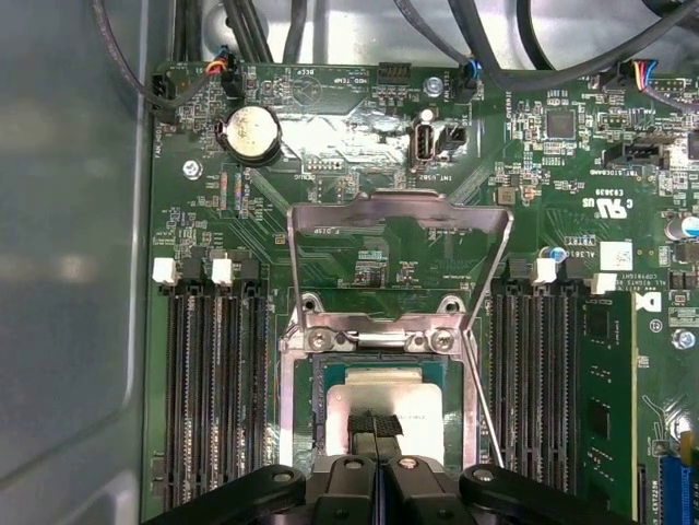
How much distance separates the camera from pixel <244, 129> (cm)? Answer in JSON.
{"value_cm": 16.6}

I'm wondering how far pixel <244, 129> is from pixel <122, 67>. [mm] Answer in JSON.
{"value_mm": 44}

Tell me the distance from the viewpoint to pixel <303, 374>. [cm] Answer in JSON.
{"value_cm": 16.7}

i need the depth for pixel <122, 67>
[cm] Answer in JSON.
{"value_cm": 13.9}

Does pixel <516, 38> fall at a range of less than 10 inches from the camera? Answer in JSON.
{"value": true}

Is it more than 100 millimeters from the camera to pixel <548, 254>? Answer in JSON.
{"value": true}

